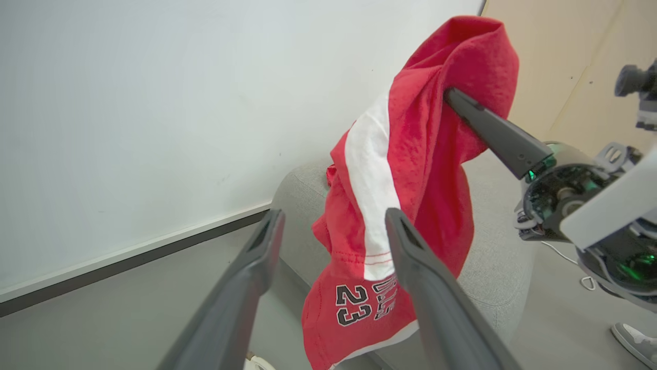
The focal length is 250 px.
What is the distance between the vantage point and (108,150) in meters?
0.51

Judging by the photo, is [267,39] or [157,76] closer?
[157,76]

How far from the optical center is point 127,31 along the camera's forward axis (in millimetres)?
445

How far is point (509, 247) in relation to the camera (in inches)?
19.27

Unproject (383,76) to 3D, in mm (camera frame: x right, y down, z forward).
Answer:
(232, -501, 1057)

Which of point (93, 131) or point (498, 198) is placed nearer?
point (93, 131)

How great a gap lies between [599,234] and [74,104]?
71.3 centimetres

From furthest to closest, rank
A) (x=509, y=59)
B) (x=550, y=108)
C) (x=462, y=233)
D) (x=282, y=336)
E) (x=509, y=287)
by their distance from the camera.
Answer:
(x=550, y=108)
(x=282, y=336)
(x=509, y=287)
(x=462, y=233)
(x=509, y=59)

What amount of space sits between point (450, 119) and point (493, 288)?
349 millimetres

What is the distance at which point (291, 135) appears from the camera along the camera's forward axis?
853mm

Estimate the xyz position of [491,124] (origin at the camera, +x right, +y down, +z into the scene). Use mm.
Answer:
(111, -48, 170)

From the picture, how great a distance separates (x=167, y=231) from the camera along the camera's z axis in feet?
2.25

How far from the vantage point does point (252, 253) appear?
83 millimetres

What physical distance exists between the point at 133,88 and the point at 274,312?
598 millimetres

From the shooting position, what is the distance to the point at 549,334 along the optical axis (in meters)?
0.78

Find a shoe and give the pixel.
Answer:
(634,344)

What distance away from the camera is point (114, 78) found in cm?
46.3

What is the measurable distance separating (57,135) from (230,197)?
41.6 centimetres
